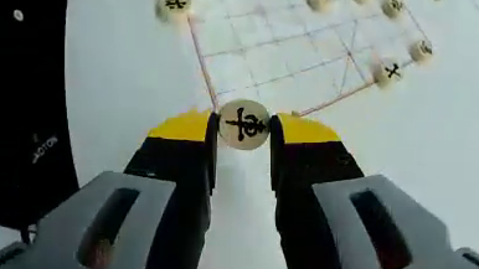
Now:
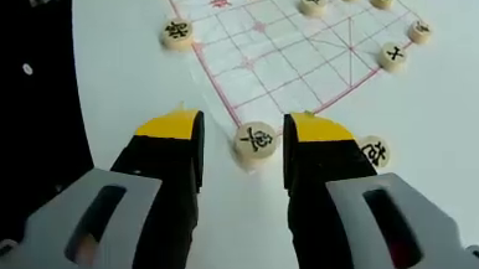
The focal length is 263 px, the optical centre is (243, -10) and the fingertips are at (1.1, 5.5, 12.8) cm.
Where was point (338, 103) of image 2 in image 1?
[324, 110]
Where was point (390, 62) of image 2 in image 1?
[385, 79]
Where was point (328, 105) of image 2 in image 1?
[314, 110]
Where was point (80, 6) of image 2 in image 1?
out of view
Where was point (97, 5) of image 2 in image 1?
out of view
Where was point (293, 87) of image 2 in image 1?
[282, 84]
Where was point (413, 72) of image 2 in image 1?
[406, 92]
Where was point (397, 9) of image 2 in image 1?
[406, 22]
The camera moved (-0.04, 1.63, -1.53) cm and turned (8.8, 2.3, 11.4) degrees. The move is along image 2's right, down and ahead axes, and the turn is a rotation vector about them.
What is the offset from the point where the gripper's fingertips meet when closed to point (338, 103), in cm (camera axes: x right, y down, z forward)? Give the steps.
Match in image 1: (324, 110)
Lens distortion: noticeable, but triangulation still works here
Corrected for the turn = (324, 110) rotated by (-8.8, -2.3, -11.4) degrees = (346, 141)
Shift in y = 141 − 103 = 38 px
Pixels from centre = 141 − (-10) = 151 px
Depth = (focal length × move down − pixels from centre × move ahead) ÷ shift = (263 × 1.63 − 151 × (-1.53)) ÷ 38 = (428.69 − (-231.03)) ÷ 38 = 659.72 ÷ 38 = 17.4 cm
Right of the camera ≈ 7.1 cm
Down from the camera ≈ 8.4 cm
Offset = (right, down, depth) − fingertips = (7.1, 8.4, 17.4) − (1.1, 5.5, 12.8) = (6.0, 2.9, 4.6) cm
Would the fingertips close on that exact spot? no
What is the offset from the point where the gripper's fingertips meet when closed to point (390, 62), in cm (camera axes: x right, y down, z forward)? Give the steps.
Match in image 1: (385, 79)
Lens distortion: noticeable, but triangulation still works here
Corrected for the turn = (385, 79) rotated by (-8.8, -2.3, -11.4) degrees = (399, 93)
Shift in y = 93 − 62 = 31 px
Pixels from centre = 93 − (-10) = 103 px
Depth = (focal length × move down − pixels from centre × move ahead) ÷ shift = (263 × 1.63 − 103 × (-1.53)) ÷ 31 = (428.69 − (-157.59)) ÷ 31 = 586.28 ÷ 31 = 18.9 cm
Right of the camera ≈ 12.3 cm
Down from the camera ≈ 6.0 cm
Offset = (right, down, depth) − fingertips = (12.3, 6.0, 18.9) − (1.1, 5.5, 12.8) = (11.2, 0.5, 6.1) cm
Would the fingertips close on that exact spot? no
